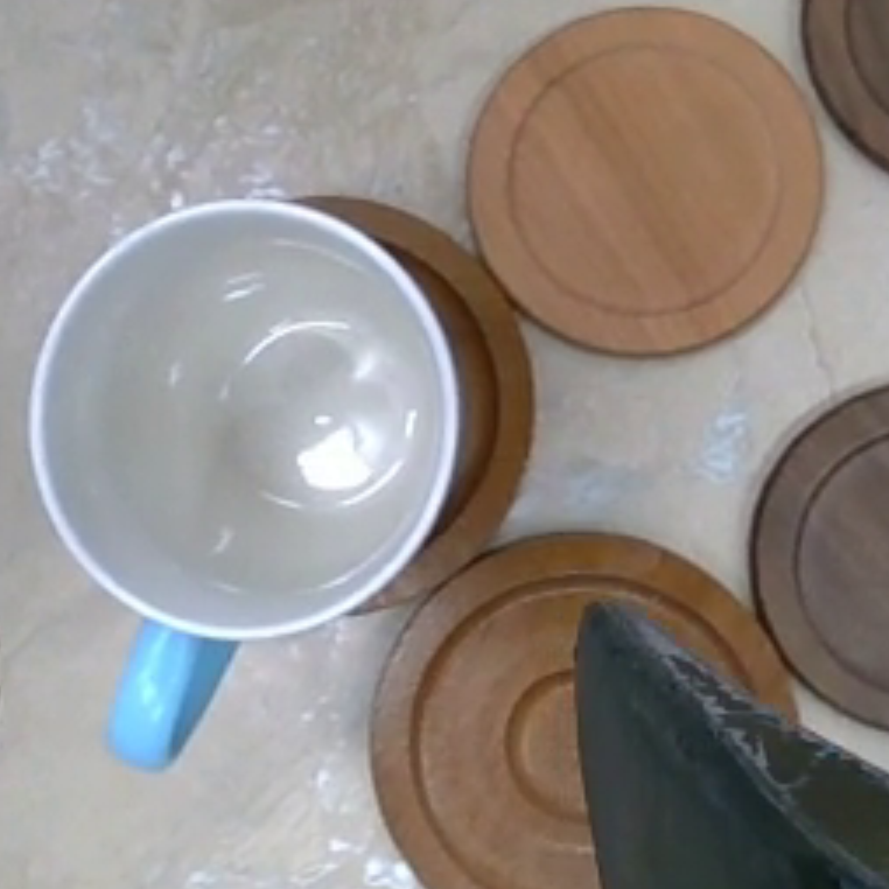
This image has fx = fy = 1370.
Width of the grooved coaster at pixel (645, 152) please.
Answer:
approx. 88 mm
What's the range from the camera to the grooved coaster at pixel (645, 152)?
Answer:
approx. 349 mm
